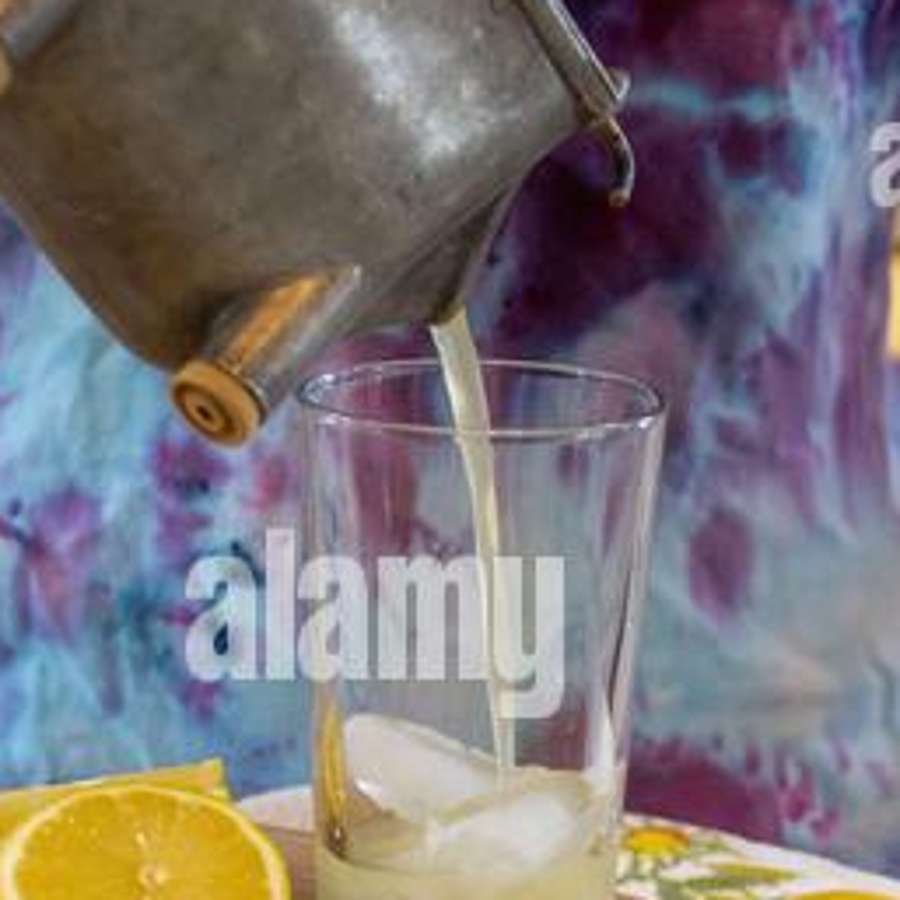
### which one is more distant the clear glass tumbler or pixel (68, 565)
Pixel (68, 565)

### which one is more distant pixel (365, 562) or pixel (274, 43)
Pixel (365, 562)

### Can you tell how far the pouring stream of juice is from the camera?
94.8 centimeters

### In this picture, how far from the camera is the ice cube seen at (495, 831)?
96.7 centimeters

